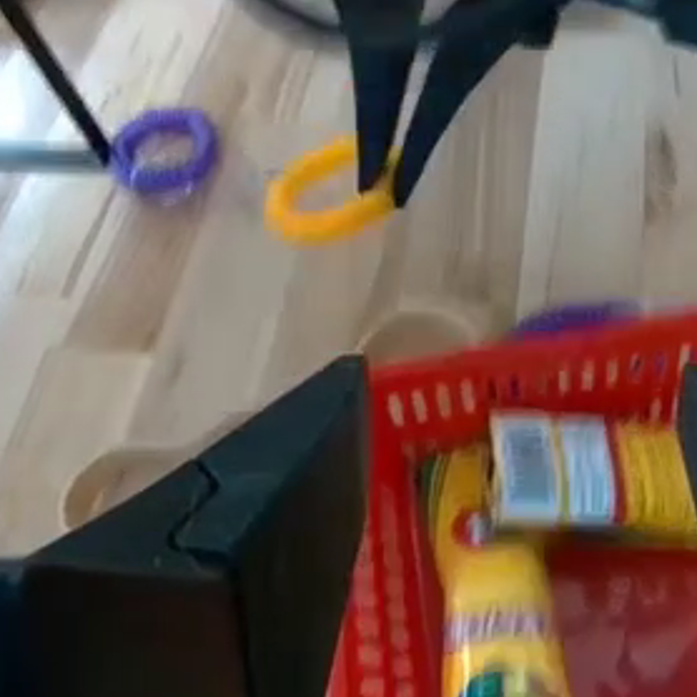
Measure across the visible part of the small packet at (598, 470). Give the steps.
True size: about 3.2 cm
Endpoints: (592, 530), (604, 417)
Size in pixels = sqrt((604 - 592)^2 + (530 - 417)^2) = 114 px
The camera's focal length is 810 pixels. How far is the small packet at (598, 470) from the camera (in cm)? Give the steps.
Distance = focal length * true size / size in pixels = 810 * 3.2 / 114 = 22.7 cm
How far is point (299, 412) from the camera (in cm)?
8.9
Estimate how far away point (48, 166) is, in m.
0.360
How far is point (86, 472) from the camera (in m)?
0.269
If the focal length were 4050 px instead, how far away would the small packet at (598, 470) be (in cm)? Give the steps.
Distance = focal length * true size / size in pixels = 4050 * 3.2 / 114 = 113.7 cm
